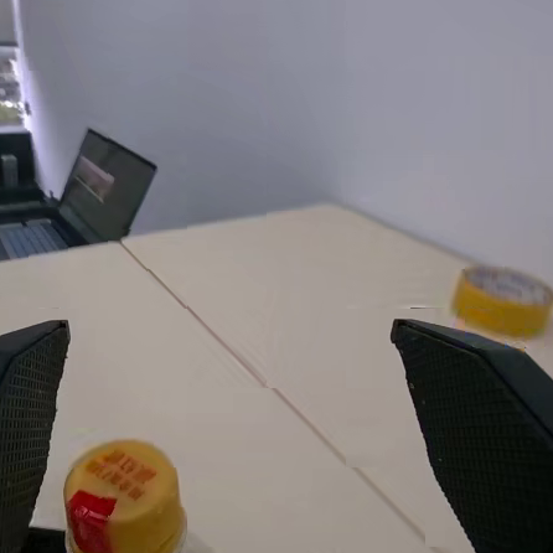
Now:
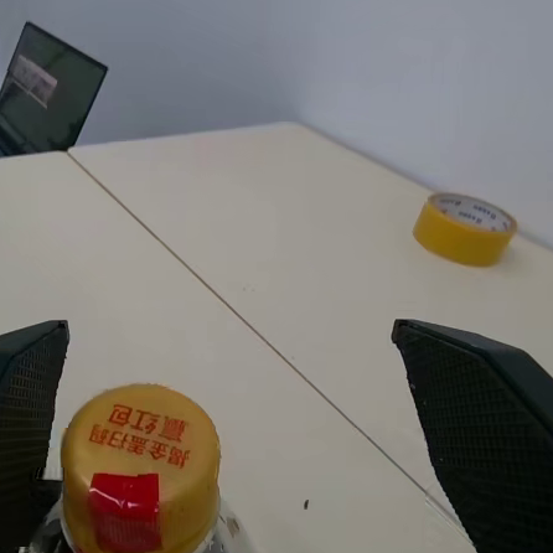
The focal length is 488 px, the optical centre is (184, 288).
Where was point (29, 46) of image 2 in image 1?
[90, 149]
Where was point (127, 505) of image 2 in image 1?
moved
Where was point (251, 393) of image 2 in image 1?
[282, 466]
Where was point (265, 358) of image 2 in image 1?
[298, 433]
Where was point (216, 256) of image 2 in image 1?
[253, 335]
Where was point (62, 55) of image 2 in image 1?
[117, 156]
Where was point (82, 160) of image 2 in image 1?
[134, 249]
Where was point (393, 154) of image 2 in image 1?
[430, 229]
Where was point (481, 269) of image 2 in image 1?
[523, 341]
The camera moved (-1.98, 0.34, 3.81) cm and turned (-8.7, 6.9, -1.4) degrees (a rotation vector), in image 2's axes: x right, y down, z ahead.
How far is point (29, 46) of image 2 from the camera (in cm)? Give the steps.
Match in image 1: (90, 149)
Lens distortion: small
Corrected for the turn = (90, 149) rotated by (8.7, -6.9, 1.4) degrees = (24, 55)
Disparity in y = 55 − 46 = 9 px, too small to triangulate
Estimated depth ≈ 91.5 cm
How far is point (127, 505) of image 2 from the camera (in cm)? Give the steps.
Match in image 1: it moved, so can't triangulate
Estimated depth ≈ 7.5 cm
